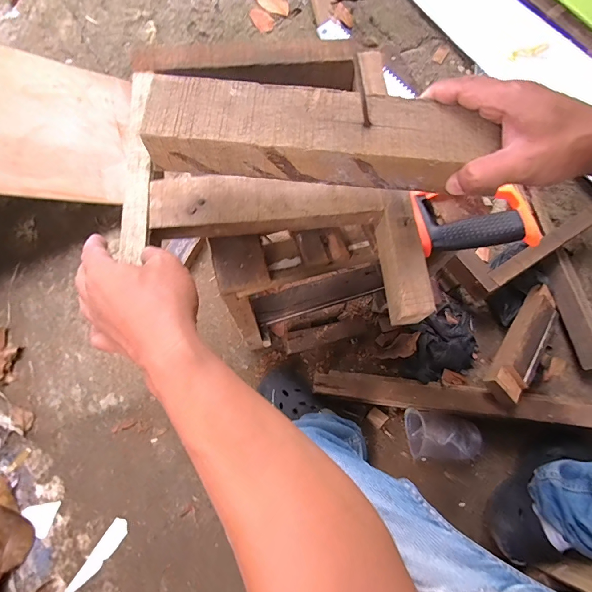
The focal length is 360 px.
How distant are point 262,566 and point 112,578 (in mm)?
626

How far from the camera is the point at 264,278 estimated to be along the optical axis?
1.330 feet

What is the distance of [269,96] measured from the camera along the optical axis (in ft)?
0.960

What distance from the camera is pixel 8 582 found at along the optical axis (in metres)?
0.617

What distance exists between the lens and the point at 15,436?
69.6 cm

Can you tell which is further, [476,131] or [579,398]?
[579,398]

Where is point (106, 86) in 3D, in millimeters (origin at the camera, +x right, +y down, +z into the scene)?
(-487, -537, 917)

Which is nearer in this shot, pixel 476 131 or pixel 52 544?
pixel 476 131

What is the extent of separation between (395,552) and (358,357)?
1.904 feet

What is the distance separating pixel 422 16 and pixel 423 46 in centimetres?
10.3

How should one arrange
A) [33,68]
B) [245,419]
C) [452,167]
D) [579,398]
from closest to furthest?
[245,419], [452,167], [579,398], [33,68]

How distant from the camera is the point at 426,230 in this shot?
418 mm

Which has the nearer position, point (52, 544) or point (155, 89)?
point (155, 89)

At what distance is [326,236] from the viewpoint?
424 millimetres

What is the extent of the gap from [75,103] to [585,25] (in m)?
1.384

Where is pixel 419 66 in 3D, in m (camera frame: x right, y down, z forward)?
(0.353, -0.655, 1.022)

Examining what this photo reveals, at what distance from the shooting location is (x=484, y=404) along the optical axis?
646 mm

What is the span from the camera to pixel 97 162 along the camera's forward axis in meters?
0.818

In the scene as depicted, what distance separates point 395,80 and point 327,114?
270mm

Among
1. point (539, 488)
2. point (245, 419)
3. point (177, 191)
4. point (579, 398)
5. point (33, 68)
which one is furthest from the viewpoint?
point (33, 68)

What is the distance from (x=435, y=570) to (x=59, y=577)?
0.697 m

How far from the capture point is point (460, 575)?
10.66 inches

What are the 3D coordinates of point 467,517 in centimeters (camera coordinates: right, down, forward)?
(32.7, 42.3, 68.2)
